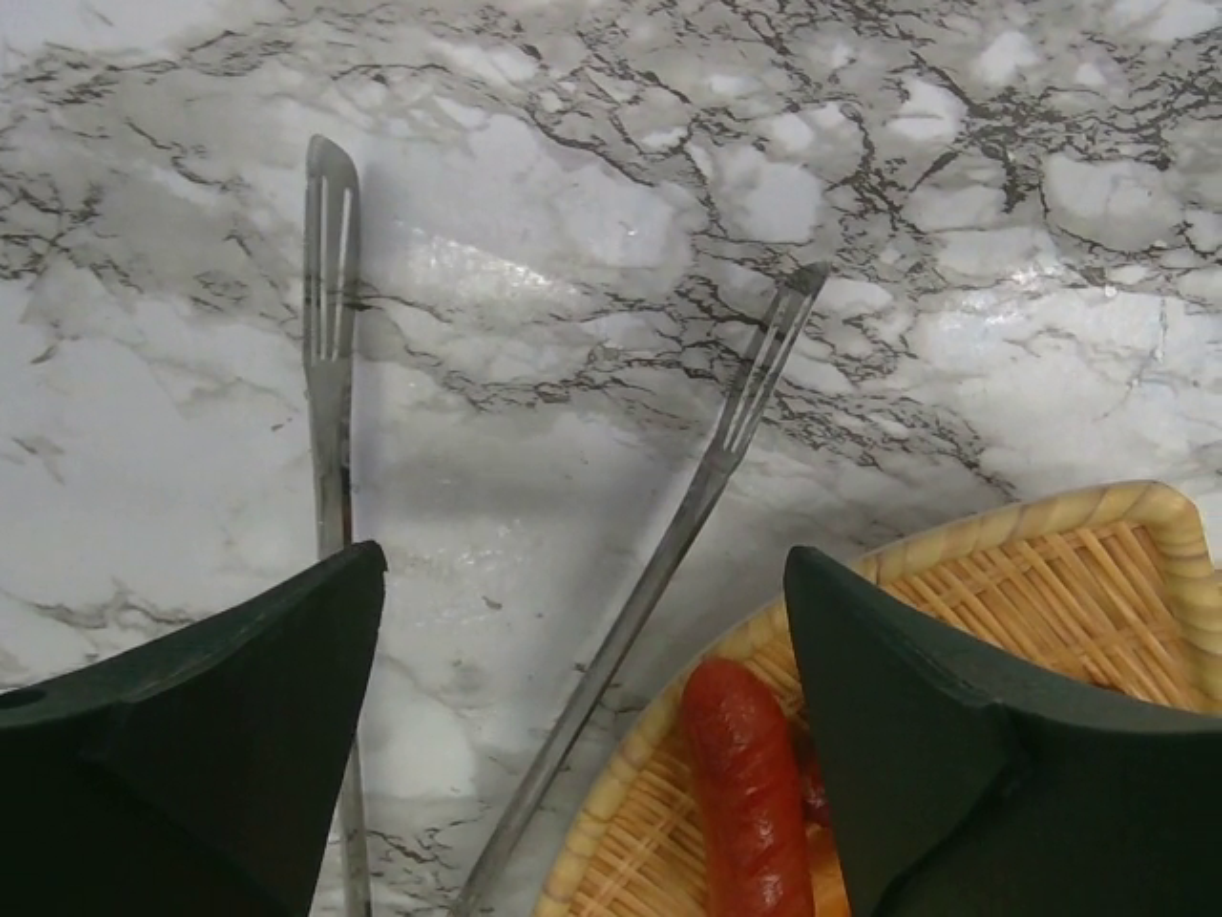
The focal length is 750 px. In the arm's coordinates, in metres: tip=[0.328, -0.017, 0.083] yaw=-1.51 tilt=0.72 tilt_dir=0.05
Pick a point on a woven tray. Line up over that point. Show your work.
Woven tray: at (1093, 583)
Going straight down, the gripper lands at: (591, 495)
Offset right in the image ≈ 0.132 m
Offset up in the image ≈ -0.018 m
Image right, in the arm's axes = (cos(yaw), sin(yaw)) = (cos(-1.51), sin(-1.51)) = (0.061, -0.998)
Image up, in the arm's axes = (-sin(yaw), cos(yaw)) = (0.998, 0.061)
Move = offset right · image right + offset up · image up = 0.132 · (0.061, -0.998) + (-0.018) · (0.998, 0.061) = (-0.010, -0.133) m
Target = tip + move = (0.328, -0.017) + (-0.010, -0.133) = (0.318, -0.150) m
Distance to move = √((-0.010)² + (-0.133)²) = 0.133 m
Lined up before moving (within 0.02 m)? 0.133 ≥ 0.02, so no
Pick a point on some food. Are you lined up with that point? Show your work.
Food: at (732, 721)
Going straight down, the gripper lands at: (591, 495)
Offset right in the image ≈ 0.035 m
Offset up in the image ≈ -0.048 m
Image right, in the arm's axes = (cos(yaw), sin(yaw)) = (cos(-1.51), sin(-1.51)) = (0.061, -0.998)
Image up, in the arm's axes = (-sin(yaw), cos(yaw)) = (0.998, 0.061)
Move = offset right · image right + offset up · image up = 0.035 · (0.061, -0.998) + (-0.048) · (0.998, 0.061) = (-0.046, -0.038) m
Target = tip + move = (0.328, -0.017) + (-0.046, -0.038) = (0.282, -0.055) m
Distance to move = √((-0.046)² + (-0.038)²) = 0.060 m
Lined up (within 0.02 m)? 0.060 ≥ 0.02, so no
